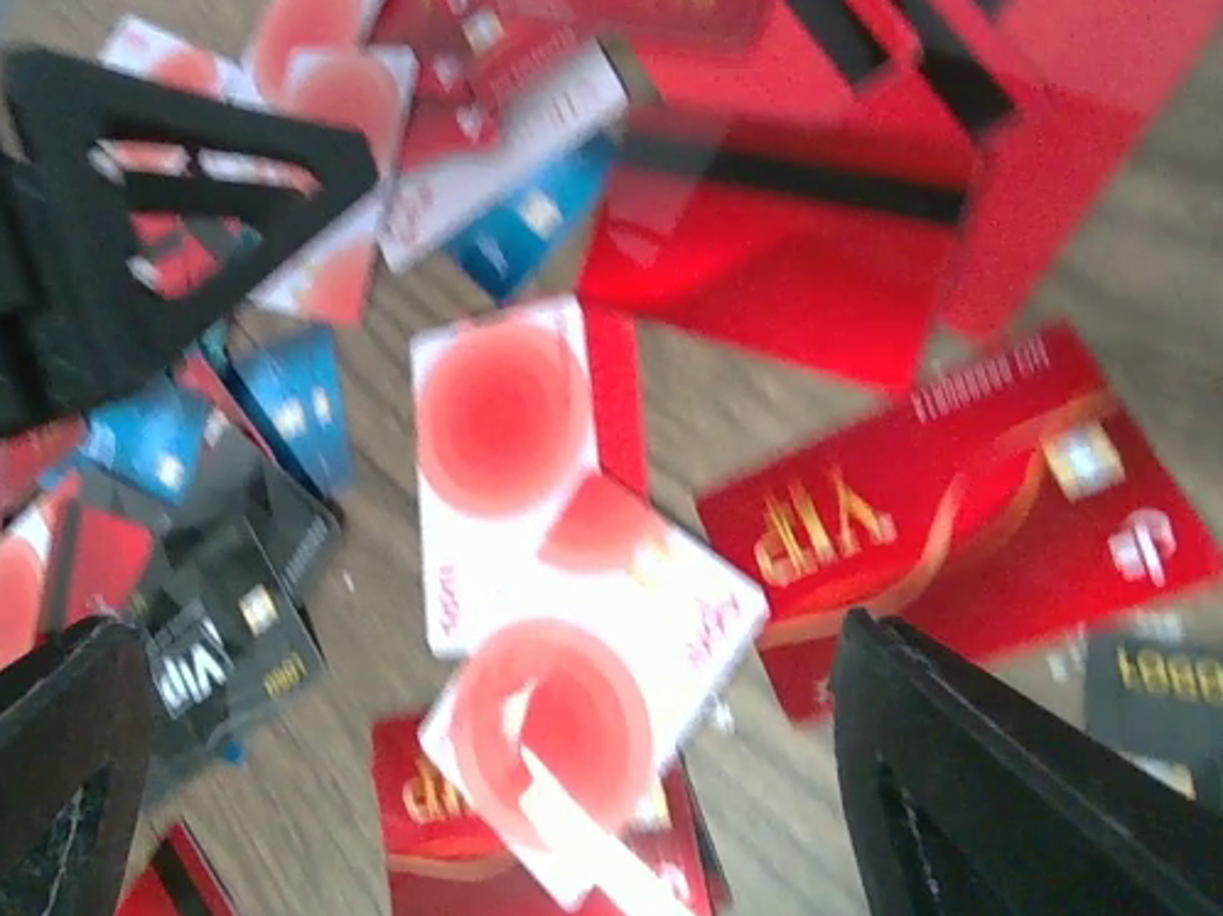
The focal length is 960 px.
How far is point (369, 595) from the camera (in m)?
0.267
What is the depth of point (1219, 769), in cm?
16.1
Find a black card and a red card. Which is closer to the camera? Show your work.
Black card: at (1180, 703), depth ≈ 16.5 cm
Red card: at (1000, 512), depth ≈ 18.7 cm
Comparison: 16.5 < 18.7
Closer to the camera: black card
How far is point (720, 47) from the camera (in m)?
0.239
